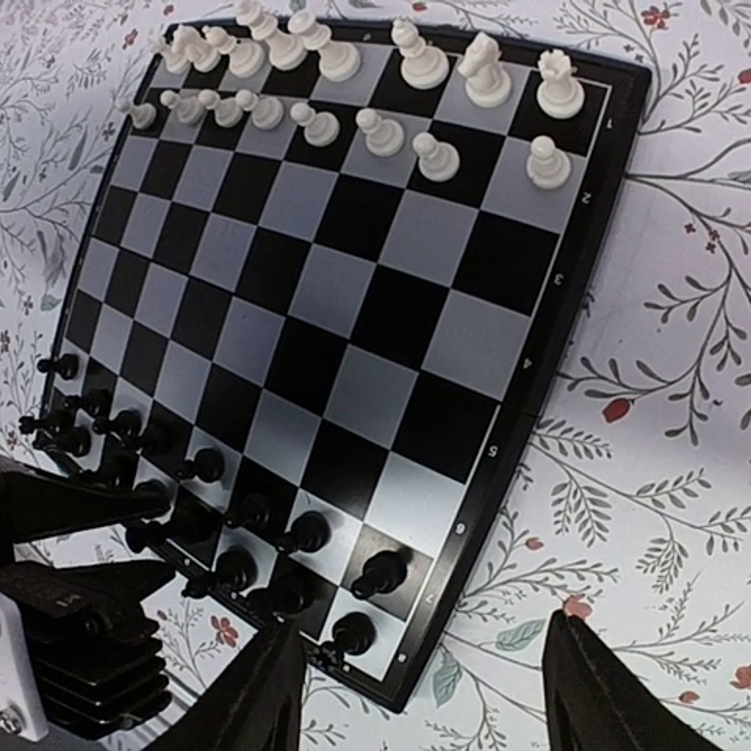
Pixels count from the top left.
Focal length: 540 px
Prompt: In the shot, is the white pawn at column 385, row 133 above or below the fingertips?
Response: Above

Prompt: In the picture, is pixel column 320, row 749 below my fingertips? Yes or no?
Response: Yes

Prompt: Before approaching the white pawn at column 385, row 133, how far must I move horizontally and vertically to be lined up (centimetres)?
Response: left: 1.2; up: 8.9

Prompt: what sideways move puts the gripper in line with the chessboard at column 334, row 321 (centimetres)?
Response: left: 3.2

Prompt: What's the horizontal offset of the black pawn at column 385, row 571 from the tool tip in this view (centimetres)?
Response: left: 1.2

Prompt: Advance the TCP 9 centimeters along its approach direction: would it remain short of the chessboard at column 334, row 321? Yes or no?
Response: Yes

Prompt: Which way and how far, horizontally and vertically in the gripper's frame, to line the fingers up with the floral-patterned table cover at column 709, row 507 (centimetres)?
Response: right: 10.9; down: 3.2

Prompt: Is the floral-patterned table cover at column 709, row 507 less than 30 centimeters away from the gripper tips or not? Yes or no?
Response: Yes

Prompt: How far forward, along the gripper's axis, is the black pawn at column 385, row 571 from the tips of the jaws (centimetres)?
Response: 8.3

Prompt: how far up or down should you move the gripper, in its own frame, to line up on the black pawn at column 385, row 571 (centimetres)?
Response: down: 6.6

